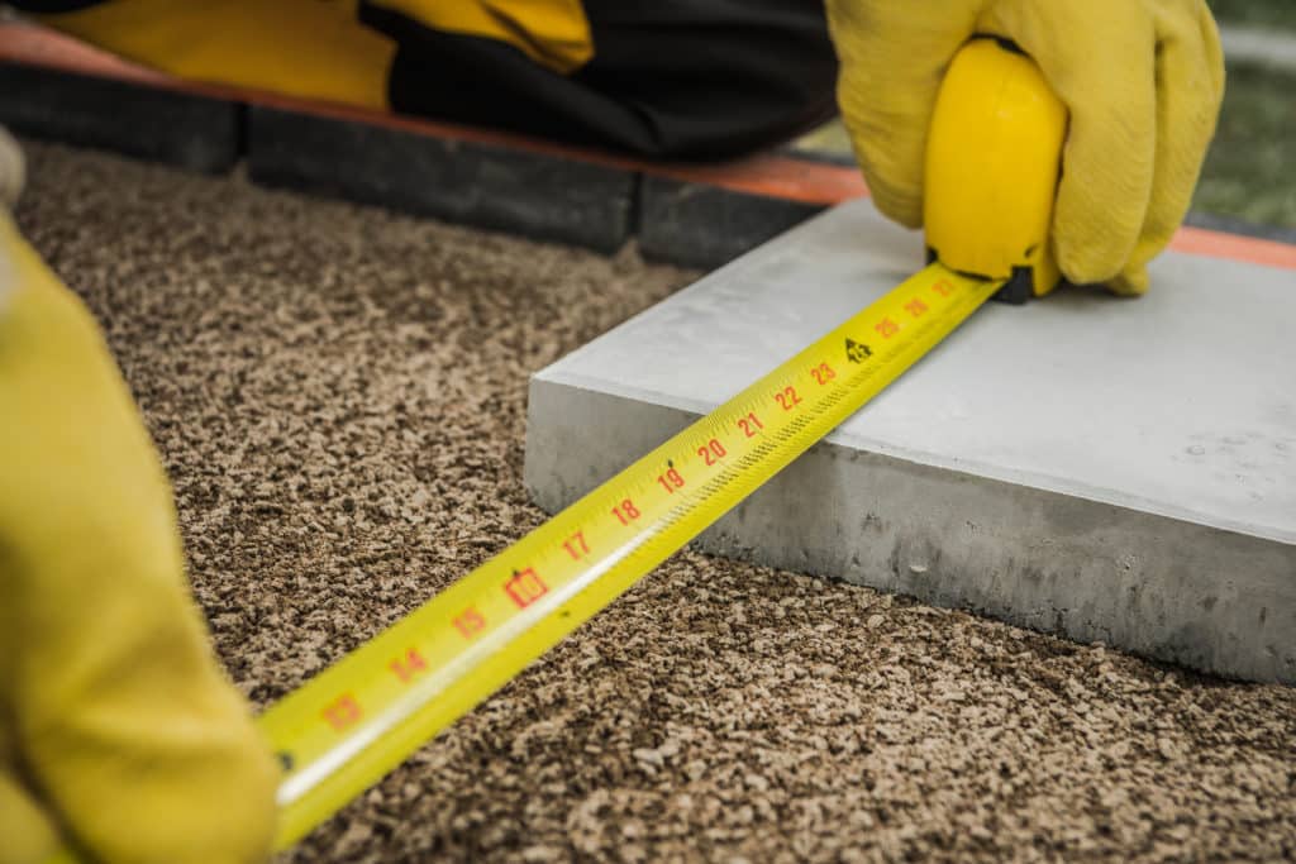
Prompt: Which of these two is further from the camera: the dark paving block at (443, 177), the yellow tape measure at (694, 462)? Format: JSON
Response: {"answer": "dark paving block"}

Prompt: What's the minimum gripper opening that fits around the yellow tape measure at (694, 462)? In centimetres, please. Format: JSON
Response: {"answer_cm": 2.7}

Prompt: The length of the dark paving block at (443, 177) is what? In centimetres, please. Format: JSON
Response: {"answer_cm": 19.5}

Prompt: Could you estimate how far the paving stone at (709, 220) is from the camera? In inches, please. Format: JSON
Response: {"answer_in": 37.6}

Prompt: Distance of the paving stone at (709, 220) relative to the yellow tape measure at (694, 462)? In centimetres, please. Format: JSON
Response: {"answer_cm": 32.1}

